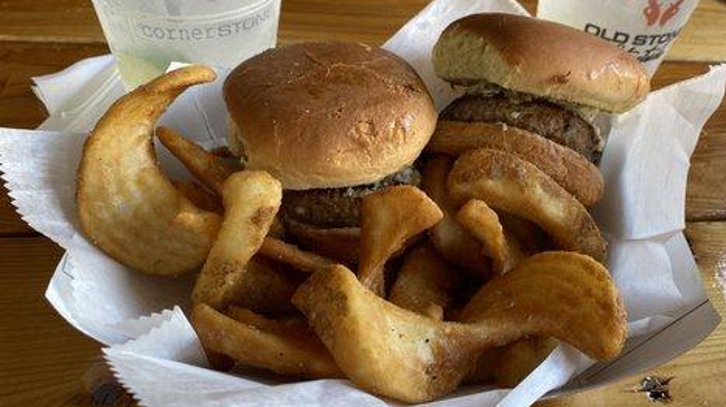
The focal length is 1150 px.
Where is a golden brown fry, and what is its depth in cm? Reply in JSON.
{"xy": [484, 326], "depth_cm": 39.2}
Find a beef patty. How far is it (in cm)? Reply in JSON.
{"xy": [529, 118], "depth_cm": 45.8}
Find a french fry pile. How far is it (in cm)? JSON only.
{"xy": [404, 272], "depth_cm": 42.8}
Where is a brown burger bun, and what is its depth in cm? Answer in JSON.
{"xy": [540, 61], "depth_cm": 44.5}
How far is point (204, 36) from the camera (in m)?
0.494
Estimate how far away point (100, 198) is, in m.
0.411
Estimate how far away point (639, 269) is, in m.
0.448
